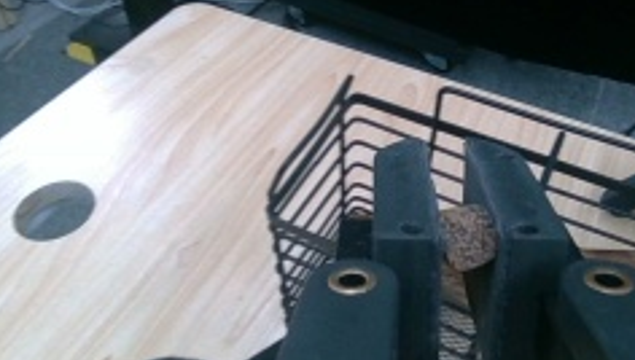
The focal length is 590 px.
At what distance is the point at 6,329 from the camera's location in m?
0.35

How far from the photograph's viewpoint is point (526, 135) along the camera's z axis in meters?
0.44

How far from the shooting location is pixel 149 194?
1.349 feet

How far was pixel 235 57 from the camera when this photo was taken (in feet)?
1.67

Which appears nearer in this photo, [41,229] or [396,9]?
[41,229]

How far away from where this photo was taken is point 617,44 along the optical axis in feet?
3.59

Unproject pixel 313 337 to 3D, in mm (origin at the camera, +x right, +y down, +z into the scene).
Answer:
(0, 17, 63)

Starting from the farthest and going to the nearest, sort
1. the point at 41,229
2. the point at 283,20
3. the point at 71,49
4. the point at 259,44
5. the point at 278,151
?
the point at 283,20, the point at 71,49, the point at 259,44, the point at 278,151, the point at 41,229

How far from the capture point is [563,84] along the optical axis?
1.42 m

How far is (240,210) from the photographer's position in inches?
15.70

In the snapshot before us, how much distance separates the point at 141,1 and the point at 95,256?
1.23 m

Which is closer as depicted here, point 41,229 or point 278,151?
point 41,229

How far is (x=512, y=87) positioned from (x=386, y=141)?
1.10m

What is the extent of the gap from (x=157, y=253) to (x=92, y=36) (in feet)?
4.30

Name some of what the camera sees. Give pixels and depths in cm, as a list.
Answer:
- brown cork-like stick (469, 235): 8.4 cm

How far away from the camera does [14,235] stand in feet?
1.29

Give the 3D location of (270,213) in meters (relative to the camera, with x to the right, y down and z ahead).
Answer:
(-0.018, 0.013, 0.238)

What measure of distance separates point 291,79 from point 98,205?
0.591 feet
